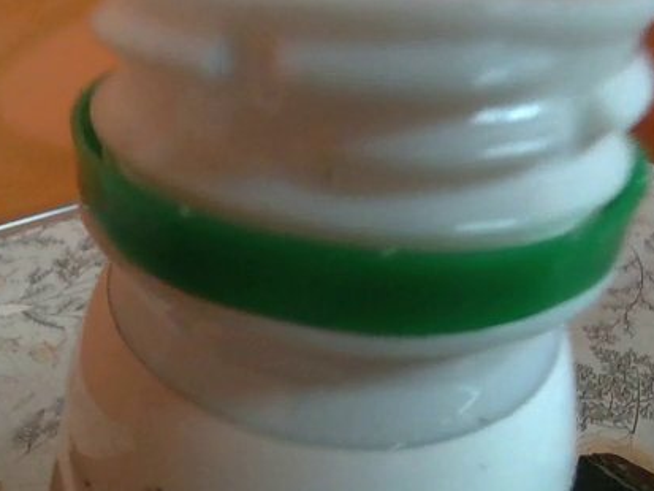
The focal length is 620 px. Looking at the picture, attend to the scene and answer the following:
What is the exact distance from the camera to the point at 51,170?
41.4 centimetres

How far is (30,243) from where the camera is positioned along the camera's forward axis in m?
0.352

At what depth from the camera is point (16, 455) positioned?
22.9 cm

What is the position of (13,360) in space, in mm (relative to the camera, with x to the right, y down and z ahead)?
(-146, 53, 271)

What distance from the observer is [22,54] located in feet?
1.215

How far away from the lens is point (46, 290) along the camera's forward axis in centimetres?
31.7

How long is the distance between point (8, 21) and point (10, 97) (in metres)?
0.046

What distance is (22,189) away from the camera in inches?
15.88

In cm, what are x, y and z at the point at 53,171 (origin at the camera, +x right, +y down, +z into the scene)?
(-19.1, -5.2, 41.5)

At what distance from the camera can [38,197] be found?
414 mm

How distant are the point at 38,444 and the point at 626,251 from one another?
373mm

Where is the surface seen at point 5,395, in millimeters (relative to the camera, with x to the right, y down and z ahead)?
(-140, 65, 253)

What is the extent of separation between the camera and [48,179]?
414mm

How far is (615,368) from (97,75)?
14.16 inches

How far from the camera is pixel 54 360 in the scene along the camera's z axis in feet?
0.901
